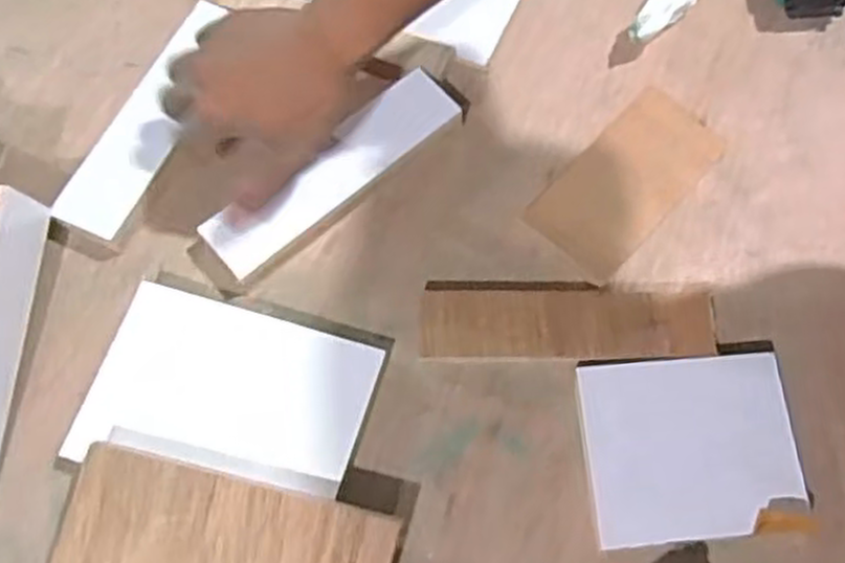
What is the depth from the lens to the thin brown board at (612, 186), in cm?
61.5
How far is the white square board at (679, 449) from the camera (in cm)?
53.1
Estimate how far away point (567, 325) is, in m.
0.550
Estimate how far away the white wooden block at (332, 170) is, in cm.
60.1
